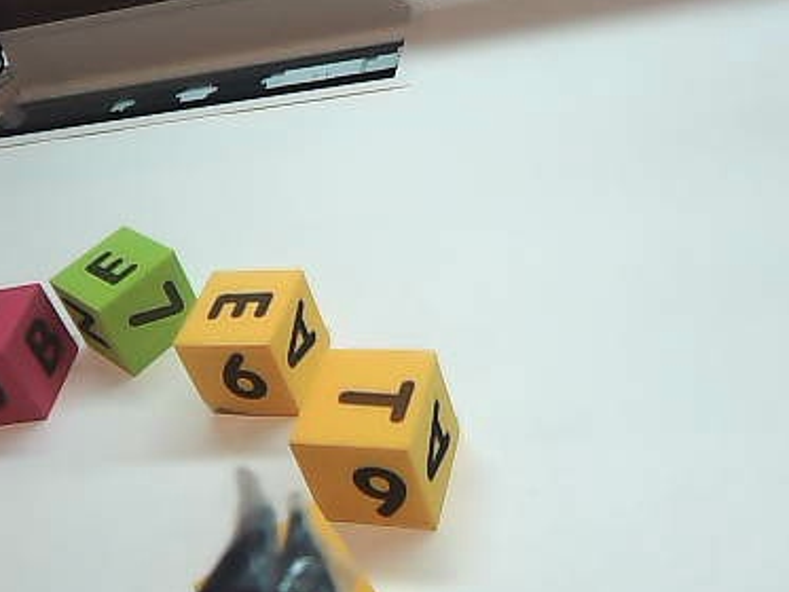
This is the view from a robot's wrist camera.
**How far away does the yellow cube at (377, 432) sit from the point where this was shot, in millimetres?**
372 millimetres

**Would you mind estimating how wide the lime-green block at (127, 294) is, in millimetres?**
67 millimetres

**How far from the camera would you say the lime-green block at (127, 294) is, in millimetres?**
498 millimetres

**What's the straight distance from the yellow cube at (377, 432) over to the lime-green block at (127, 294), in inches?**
7.2 inches

